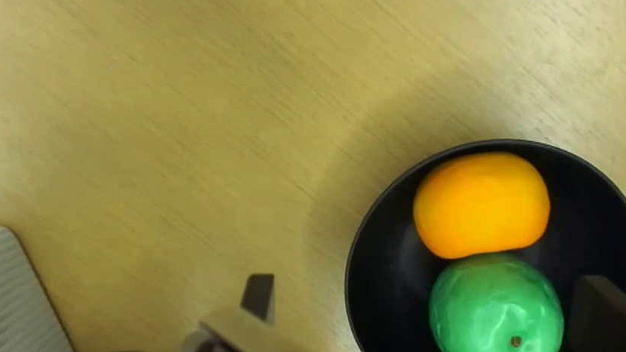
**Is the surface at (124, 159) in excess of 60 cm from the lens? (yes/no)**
no

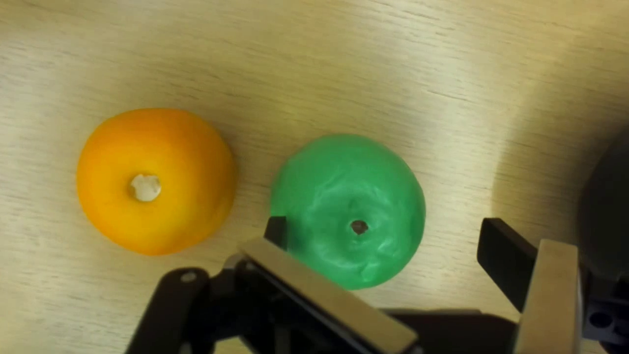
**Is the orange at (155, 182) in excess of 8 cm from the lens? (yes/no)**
yes

